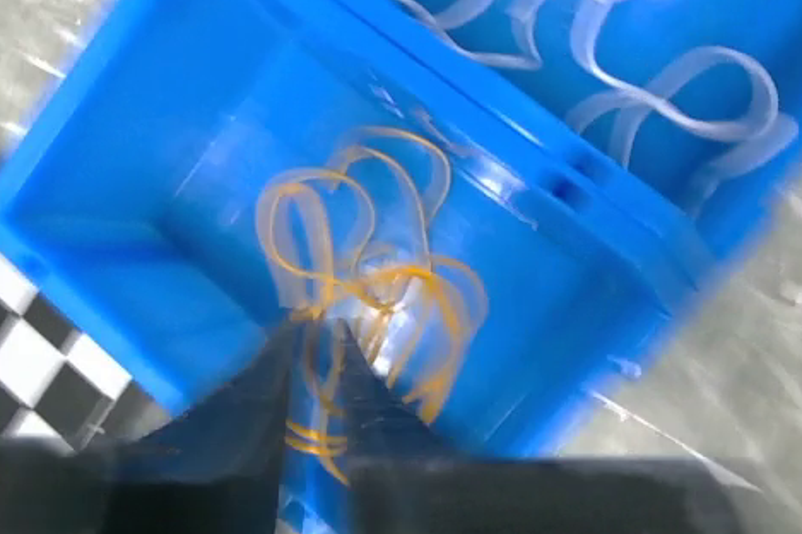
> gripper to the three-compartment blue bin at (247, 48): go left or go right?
In the photo, the three-compartment blue bin at (247, 48) is found to the left of the gripper.
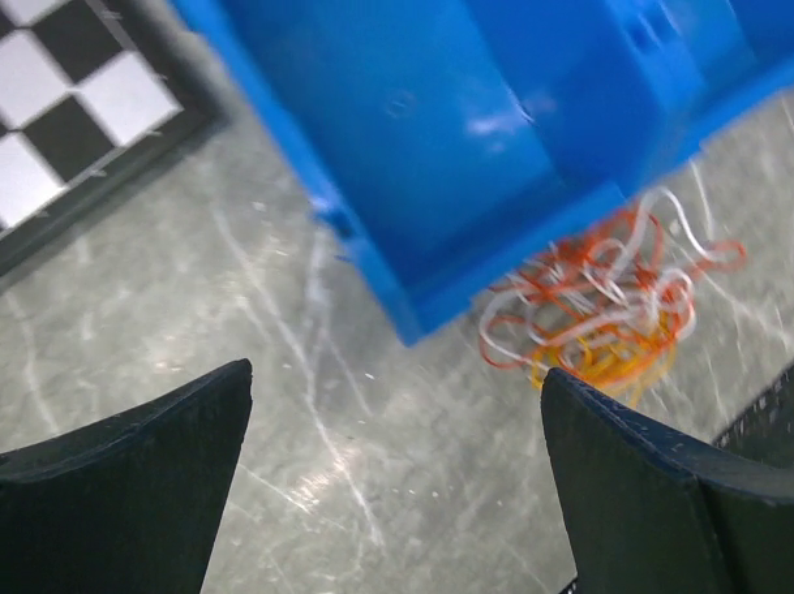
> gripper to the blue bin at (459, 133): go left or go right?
In the photo, the blue bin at (459, 133) is found to the right of the gripper.
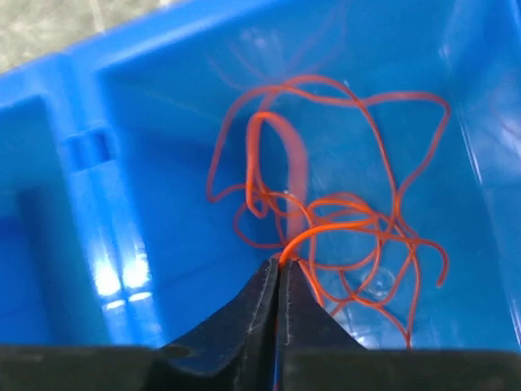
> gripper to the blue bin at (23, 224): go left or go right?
In the photo, the blue bin at (23, 224) is found to the left of the gripper.
